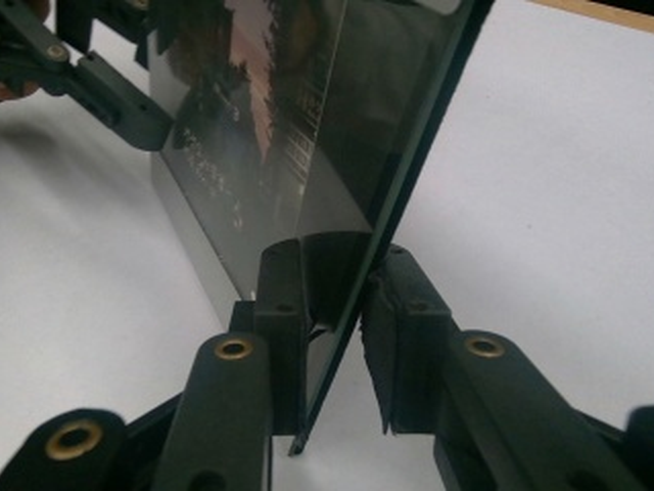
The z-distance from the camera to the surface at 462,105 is 282 millimeters.
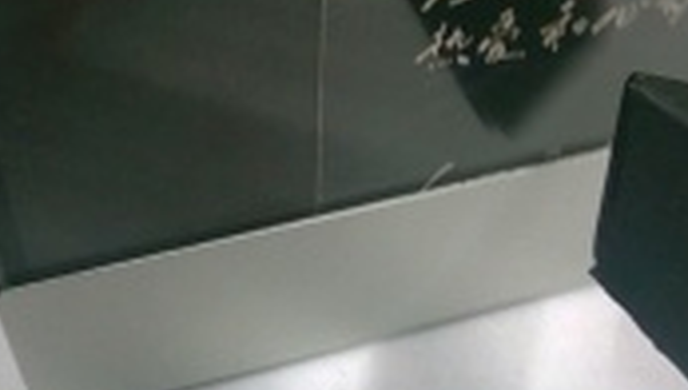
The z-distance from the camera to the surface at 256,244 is 96 millimeters.
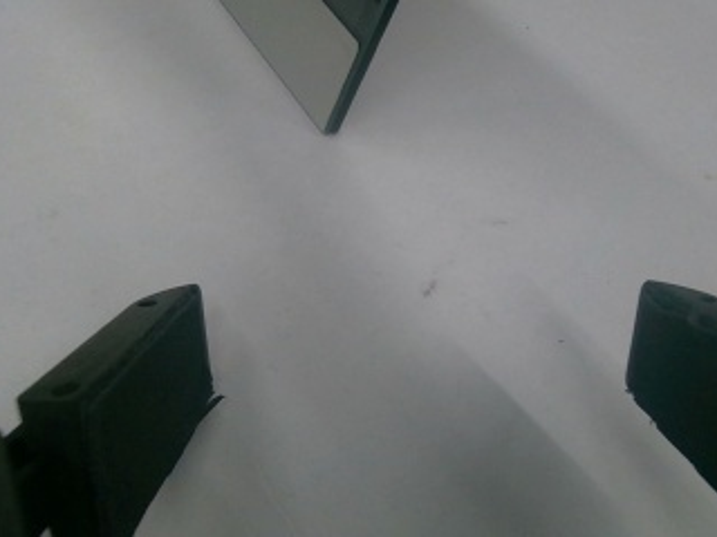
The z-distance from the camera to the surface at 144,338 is 69 millimeters.
